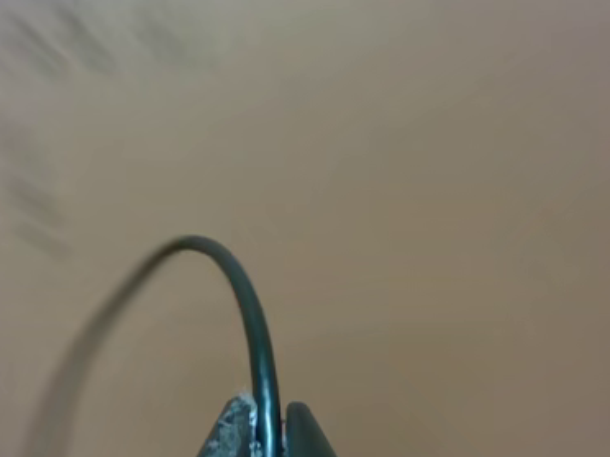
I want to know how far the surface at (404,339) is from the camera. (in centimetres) 36.4 centimetres
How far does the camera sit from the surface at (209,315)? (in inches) 12.8 inches
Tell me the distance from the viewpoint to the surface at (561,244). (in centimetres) 35.6 centimetres
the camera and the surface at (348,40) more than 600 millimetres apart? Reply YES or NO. NO
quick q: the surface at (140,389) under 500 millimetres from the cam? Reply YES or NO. YES
